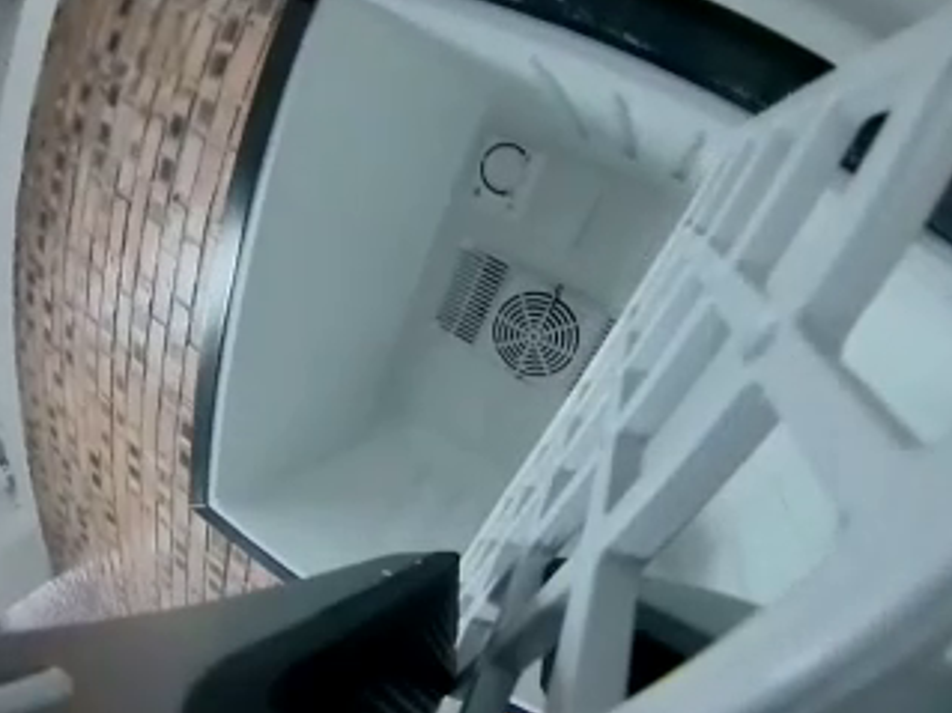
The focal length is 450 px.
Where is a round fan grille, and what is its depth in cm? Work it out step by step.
Pixel: (535, 332)
Endpoints: (493, 334), (580, 334)
Span in pixels = 580 - 493 = 87 px
Actual span: about 8.1 cm
Distance = focal length * actual span / span in pixels = 450 * 8.1 / 87 = 41.9 cm
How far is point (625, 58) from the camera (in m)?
0.156
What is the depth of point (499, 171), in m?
0.387
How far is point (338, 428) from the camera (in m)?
0.430
